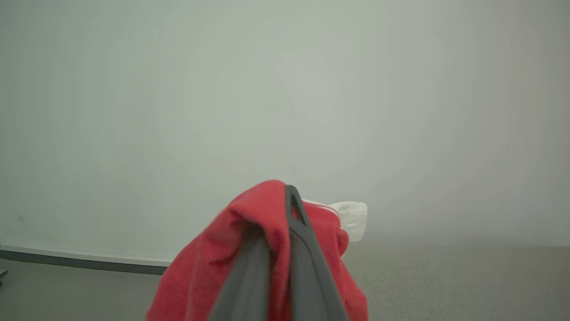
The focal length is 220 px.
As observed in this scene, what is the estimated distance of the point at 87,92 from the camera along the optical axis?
58.0 centimetres

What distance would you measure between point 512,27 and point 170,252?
123.5 cm

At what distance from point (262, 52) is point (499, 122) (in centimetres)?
72.3

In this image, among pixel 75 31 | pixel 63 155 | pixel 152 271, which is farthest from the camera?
pixel 152 271

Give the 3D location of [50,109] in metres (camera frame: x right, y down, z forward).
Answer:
(-0.676, -0.194, 0.590)

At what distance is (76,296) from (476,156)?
4.426 ft

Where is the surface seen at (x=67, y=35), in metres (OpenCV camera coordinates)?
(-0.574, -0.373, 0.531)

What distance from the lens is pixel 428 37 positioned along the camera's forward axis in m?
0.551

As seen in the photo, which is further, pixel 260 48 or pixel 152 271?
pixel 152 271

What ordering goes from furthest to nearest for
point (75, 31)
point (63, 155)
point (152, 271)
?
point (152, 271) → point (63, 155) → point (75, 31)

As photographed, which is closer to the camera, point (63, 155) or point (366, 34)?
point (366, 34)

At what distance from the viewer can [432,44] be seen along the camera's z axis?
1.823 ft

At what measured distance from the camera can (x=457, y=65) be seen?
0.571 metres

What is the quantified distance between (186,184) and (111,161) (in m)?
0.234

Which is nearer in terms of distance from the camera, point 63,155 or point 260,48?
point 260,48

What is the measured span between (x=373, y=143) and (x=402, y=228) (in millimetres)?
319

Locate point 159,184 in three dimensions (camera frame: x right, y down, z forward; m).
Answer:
(-0.389, 0.024, 0.668)

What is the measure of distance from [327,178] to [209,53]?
475 millimetres

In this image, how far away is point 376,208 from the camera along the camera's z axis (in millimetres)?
705

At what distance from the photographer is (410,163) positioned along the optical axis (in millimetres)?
656

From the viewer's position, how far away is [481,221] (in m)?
0.723

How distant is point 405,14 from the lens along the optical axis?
0.536 m

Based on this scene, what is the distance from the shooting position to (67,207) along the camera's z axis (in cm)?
68.6
